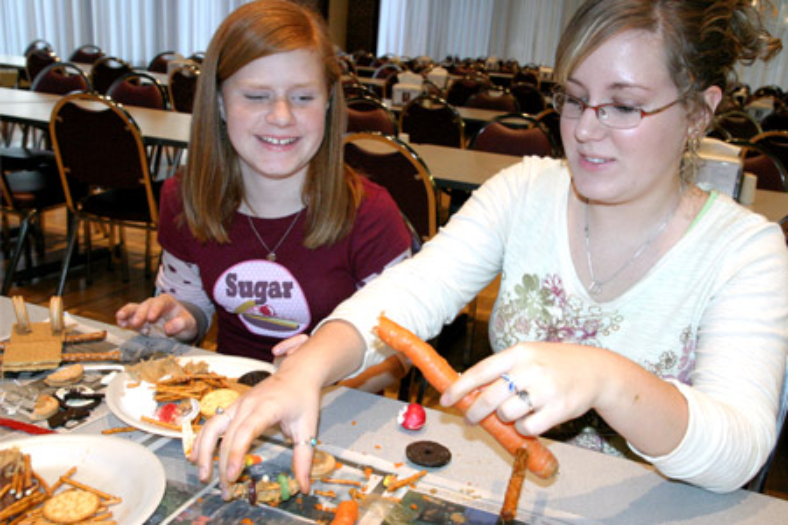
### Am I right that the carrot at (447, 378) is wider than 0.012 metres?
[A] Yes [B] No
A

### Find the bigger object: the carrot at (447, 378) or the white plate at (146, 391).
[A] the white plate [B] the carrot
B

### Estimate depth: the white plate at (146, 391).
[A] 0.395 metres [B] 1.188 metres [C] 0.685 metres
B

